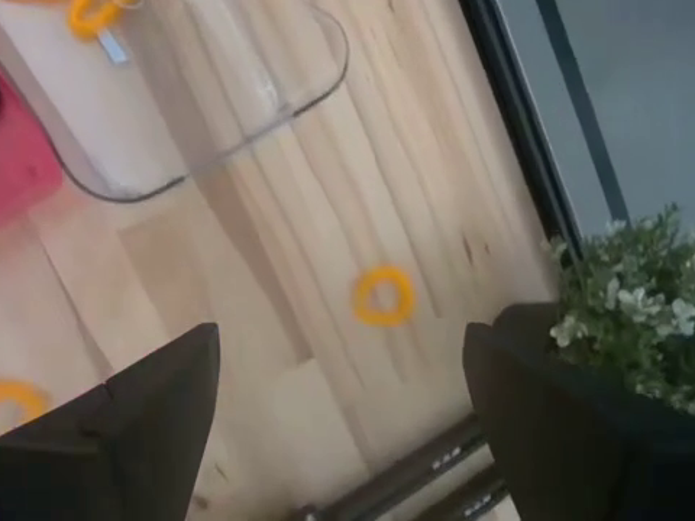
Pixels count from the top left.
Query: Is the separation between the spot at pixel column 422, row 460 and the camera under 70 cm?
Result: yes
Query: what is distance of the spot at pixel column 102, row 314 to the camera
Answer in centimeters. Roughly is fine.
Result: 32
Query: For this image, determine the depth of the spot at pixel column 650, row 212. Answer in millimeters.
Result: 1744
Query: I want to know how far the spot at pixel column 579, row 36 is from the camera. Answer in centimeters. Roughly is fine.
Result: 163
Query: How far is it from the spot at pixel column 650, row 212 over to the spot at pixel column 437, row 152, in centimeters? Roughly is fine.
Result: 165
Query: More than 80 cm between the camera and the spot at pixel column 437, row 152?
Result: no
